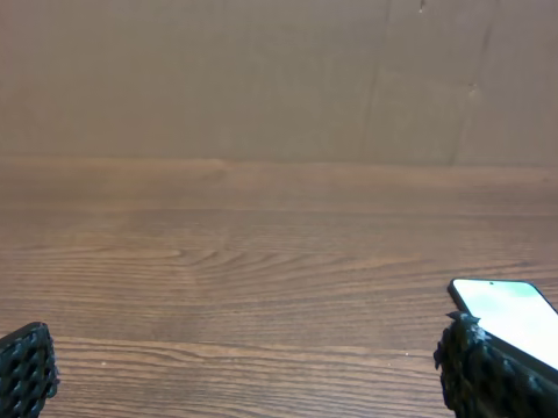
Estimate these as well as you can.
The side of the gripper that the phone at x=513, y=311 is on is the right.
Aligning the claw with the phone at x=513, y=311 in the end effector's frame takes 23.0 cm right and 14.1 cm down.
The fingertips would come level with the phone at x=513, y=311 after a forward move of 17.2 cm.
